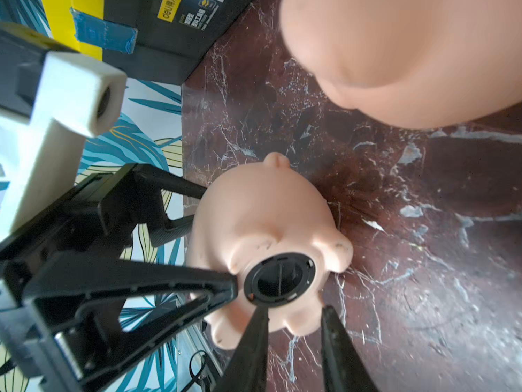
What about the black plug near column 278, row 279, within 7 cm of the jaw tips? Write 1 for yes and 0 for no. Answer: 1
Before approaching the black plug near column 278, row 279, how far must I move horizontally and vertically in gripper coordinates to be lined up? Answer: 0.9 cm left, 2.0 cm down
